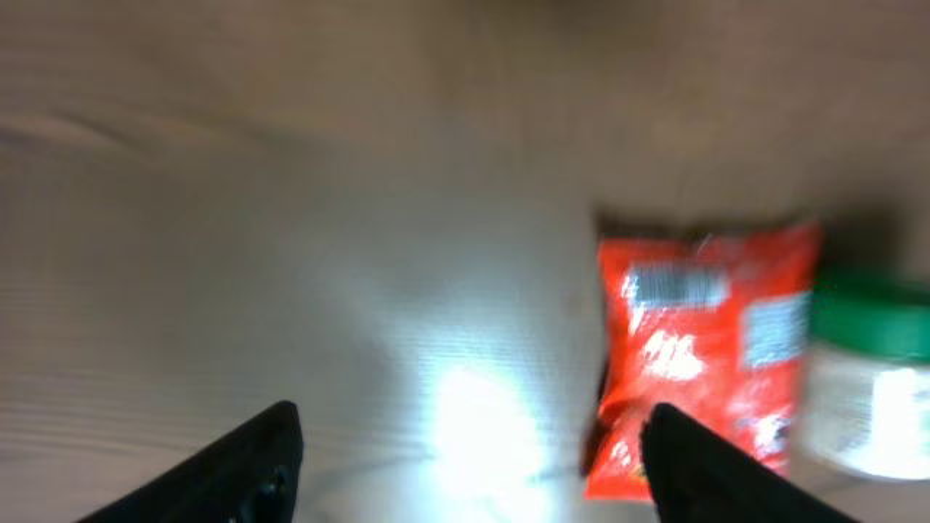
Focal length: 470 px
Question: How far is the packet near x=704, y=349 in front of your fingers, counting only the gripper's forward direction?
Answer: 11.1 centimeters

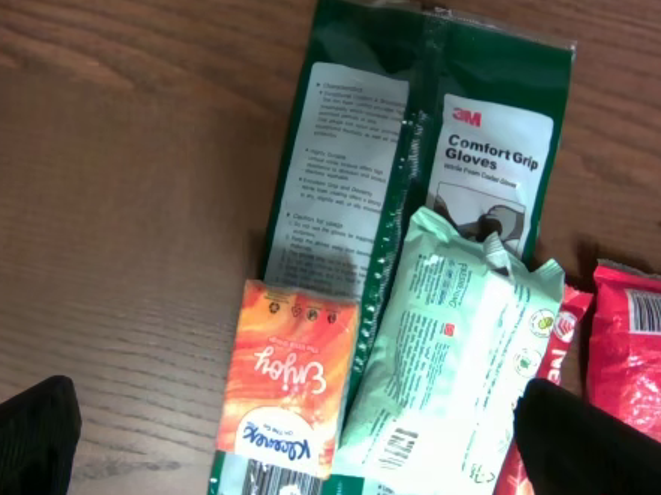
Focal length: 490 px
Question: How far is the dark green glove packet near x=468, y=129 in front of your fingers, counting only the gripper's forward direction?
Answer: 17.3 centimeters

